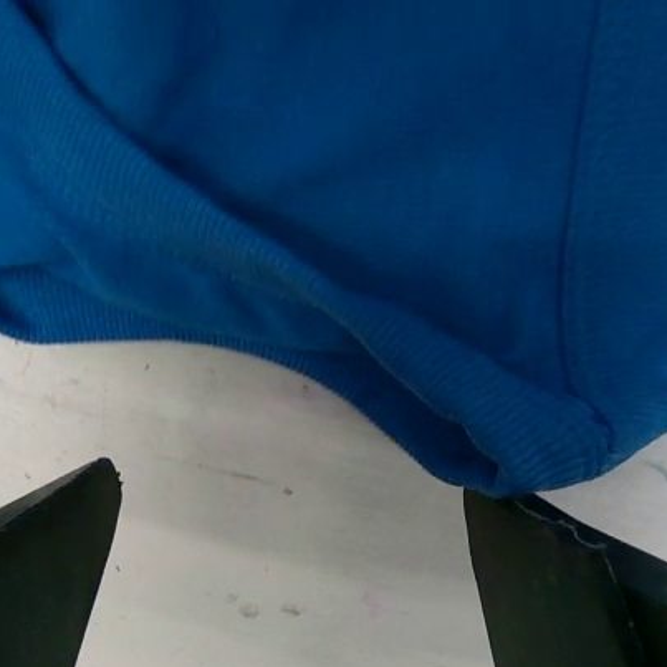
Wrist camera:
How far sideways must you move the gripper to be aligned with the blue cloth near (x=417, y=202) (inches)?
Right: 1.1 in.
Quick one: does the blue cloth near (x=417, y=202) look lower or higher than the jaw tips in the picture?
Higher.
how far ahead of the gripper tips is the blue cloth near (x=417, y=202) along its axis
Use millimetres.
39 mm.
